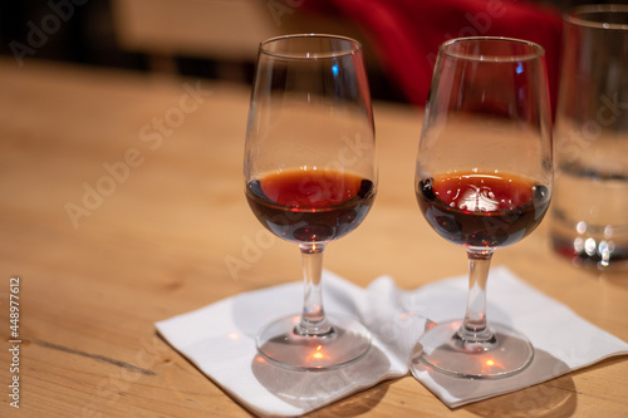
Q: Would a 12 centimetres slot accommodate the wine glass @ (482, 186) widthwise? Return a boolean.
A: true
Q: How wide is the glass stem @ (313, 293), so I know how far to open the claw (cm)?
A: 0.9 centimetres
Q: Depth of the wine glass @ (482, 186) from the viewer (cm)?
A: 53.8 centimetres
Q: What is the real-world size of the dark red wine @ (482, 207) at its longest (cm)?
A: 6.0 centimetres
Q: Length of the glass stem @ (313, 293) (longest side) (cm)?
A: 4.5 centimetres
